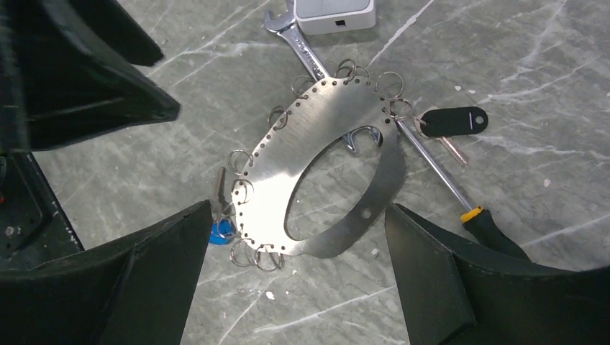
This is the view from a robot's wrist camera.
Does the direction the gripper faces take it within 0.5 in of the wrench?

No

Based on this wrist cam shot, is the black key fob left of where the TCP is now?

No

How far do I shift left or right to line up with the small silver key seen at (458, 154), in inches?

4.6 to the right

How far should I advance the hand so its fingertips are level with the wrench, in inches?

8.4

